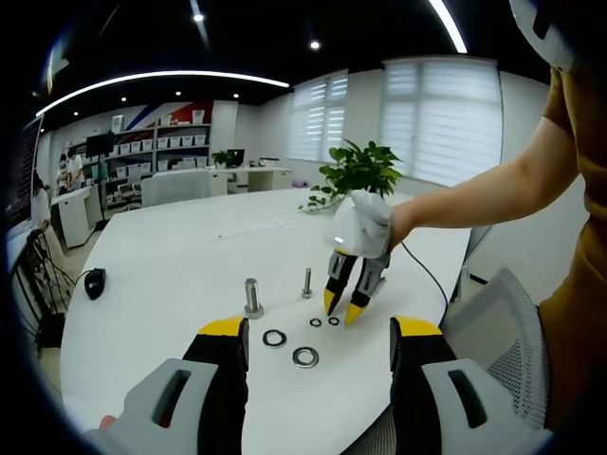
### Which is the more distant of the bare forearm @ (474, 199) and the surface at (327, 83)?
The surface at (327, 83)

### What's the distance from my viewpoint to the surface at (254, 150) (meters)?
About 5.016 meters

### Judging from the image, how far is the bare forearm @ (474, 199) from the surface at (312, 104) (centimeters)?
About 394.4 centimeters

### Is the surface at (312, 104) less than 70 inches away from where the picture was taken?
No

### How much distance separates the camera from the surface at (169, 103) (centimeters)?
About 300.4 centimeters

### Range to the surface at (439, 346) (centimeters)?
About 6.7 centimeters

